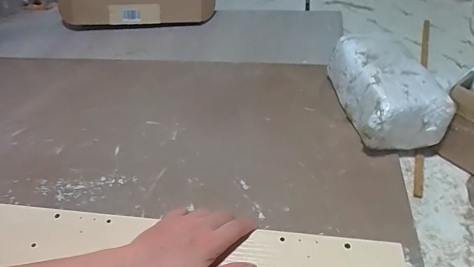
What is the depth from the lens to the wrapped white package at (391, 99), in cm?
65.2
